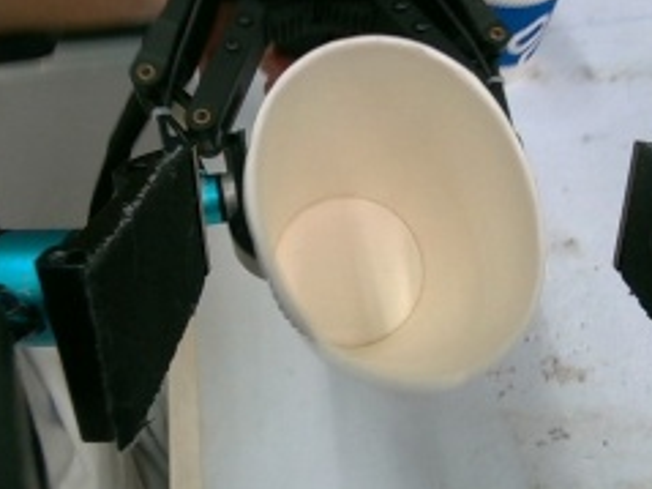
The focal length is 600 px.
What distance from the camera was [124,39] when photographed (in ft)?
5.03

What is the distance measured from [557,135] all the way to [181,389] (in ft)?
0.89

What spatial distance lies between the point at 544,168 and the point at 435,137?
228mm

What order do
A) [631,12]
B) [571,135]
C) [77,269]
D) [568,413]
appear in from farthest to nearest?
1. [631,12]
2. [571,135]
3. [568,413]
4. [77,269]

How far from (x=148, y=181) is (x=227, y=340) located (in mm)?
229

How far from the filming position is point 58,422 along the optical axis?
345 millimetres

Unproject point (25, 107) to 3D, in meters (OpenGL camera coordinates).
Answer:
(-0.695, 0.319, -1.406)

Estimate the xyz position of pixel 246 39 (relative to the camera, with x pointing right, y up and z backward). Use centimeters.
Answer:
(-2.4, 6.2, -17.8)

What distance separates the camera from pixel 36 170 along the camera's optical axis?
1.29 meters

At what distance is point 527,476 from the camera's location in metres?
0.26

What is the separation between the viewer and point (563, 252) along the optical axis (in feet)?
1.06

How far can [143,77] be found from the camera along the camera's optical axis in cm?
17.5

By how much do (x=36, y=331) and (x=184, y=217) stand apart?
0.090 ft

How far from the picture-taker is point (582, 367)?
0.29 m

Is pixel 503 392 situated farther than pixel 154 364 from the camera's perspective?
Yes

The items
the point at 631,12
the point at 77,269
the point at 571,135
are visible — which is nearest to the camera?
the point at 77,269

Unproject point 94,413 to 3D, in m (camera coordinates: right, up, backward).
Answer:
(-0.029, -0.021, -0.077)

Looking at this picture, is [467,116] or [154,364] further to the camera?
[467,116]

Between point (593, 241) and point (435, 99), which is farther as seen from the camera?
point (593, 241)

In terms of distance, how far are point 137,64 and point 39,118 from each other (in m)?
1.36

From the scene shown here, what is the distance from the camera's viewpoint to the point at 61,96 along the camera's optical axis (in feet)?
4.66

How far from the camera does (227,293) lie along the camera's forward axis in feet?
1.07

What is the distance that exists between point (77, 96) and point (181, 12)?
1383mm
